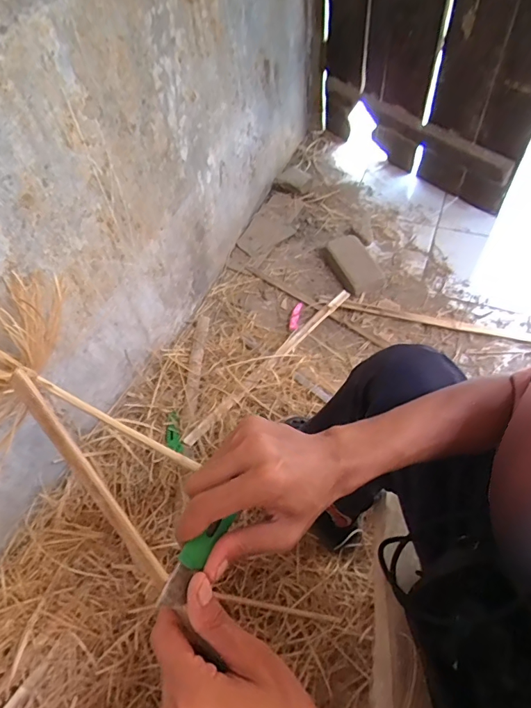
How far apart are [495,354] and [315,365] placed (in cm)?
46.7

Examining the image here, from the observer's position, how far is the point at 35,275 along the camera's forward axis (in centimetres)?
73.2

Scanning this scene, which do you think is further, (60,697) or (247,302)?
(247,302)

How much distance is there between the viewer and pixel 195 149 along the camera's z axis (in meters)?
1.087

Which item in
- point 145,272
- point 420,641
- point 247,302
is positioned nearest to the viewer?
point 420,641

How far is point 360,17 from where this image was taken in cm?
157.3

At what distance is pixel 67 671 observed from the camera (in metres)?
0.793

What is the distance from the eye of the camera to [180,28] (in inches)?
36.80

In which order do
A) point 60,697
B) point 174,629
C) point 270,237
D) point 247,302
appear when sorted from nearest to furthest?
1. point 174,629
2. point 60,697
3. point 247,302
4. point 270,237

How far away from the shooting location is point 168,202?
1045 mm

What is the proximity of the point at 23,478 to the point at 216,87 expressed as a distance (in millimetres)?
1008

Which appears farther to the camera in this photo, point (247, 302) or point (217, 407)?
point (247, 302)

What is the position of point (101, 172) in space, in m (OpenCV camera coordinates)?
(-0.303, -0.334, 0.821)

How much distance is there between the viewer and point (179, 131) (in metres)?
1.012

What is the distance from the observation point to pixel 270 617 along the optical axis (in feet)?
2.697

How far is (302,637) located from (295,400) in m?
0.478

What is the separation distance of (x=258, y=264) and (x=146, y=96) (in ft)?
1.973

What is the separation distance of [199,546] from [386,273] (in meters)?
1.127

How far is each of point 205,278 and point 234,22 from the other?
2.156 feet

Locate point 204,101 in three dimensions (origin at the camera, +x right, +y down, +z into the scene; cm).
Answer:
(-14.9, -61.6, 108.7)

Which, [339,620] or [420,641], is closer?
[420,641]

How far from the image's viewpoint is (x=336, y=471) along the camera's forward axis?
1.183 ft

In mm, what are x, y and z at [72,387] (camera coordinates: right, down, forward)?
(-384, 66, 886)
